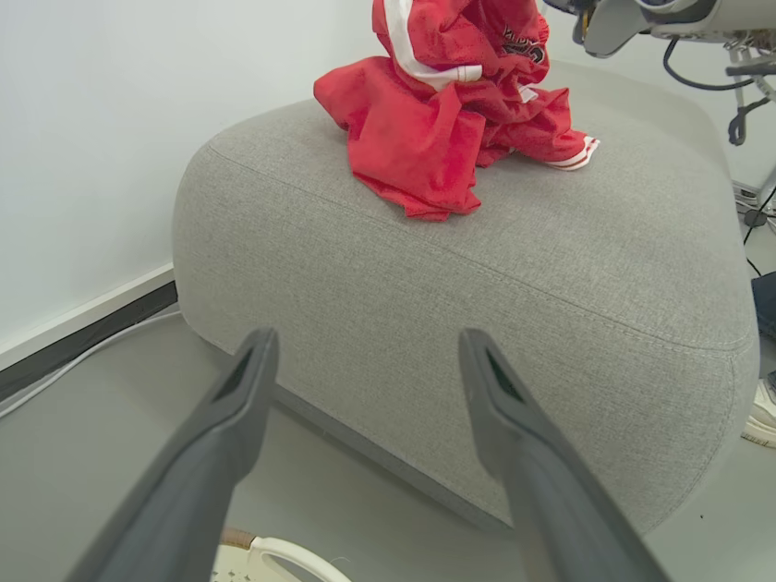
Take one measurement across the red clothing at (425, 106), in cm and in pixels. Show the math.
Actual size: about 16.6 cm
Edge pixels: (346, 141), (547, 53)
Size in pixels = sqrt((547 - 346)^2 + (141 - 53)^2) = 219 px
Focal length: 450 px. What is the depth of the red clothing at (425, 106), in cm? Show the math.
Distance from the camera = focal length * actual size / size in pixels = 450 * 16.6 / 219 = 34.1 cm
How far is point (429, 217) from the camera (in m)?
0.334
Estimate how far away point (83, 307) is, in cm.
55.5
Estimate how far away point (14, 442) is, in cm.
46.4
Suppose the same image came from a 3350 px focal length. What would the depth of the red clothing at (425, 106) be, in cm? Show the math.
Distance from the camera = focal length * actual size / size in pixels = 3350 * 16.6 / 219 = 253.9 cm
